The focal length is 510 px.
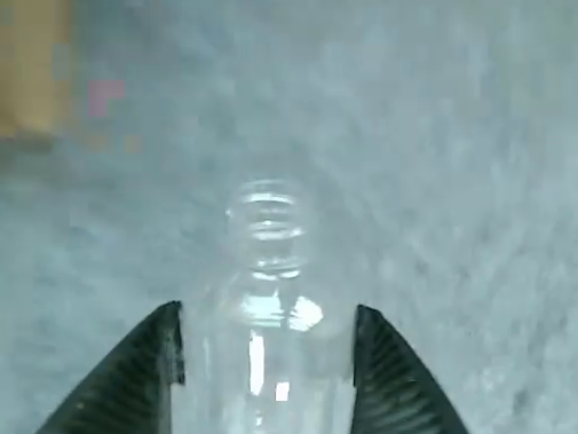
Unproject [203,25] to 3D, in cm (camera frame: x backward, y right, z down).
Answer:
(-21.8, -3.6, -8.0)

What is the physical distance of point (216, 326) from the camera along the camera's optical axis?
0.224 metres

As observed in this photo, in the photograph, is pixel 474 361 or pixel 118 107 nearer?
pixel 118 107

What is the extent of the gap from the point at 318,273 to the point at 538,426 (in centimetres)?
14.8

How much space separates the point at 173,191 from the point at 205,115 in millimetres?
37

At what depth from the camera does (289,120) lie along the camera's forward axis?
0.230 metres

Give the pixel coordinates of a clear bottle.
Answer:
(266, 284)

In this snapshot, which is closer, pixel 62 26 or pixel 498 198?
pixel 62 26

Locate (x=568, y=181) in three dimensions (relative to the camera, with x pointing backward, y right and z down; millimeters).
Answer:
(-246, 132, -17)

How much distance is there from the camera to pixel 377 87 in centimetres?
23.0

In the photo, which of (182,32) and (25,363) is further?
(25,363)

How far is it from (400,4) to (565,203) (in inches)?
4.80

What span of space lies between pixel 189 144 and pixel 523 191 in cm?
15.7

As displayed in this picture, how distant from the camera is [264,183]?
0.234 meters

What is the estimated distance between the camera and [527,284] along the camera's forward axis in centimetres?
25.4

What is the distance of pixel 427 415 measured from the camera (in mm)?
91

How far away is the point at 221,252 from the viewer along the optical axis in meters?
0.232

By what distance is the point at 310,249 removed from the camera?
0.233 meters
